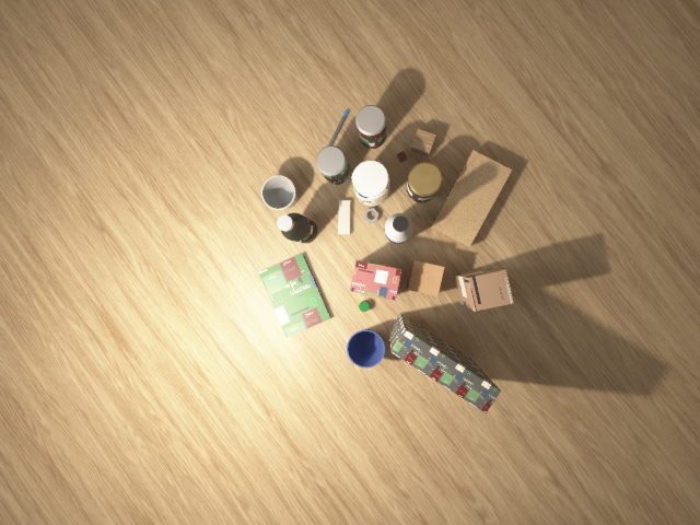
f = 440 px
Query: Which object, the surface at <364, 337> or the box at pixel <483, 289>, has more distance to the camera?
Result: The surface at <364, 337>
Query: Who's farther from the camera here, the surface at <372, 182> or the surface at <113, 18>?
Result: The surface at <113, 18>
Query: Compute the depth of the cube at pixel <422, 142> in camera coordinates.
Result: 1021 millimeters
Query: Please report the distance between the lens and the surface at <673, 486>.
Result: 1019 millimeters
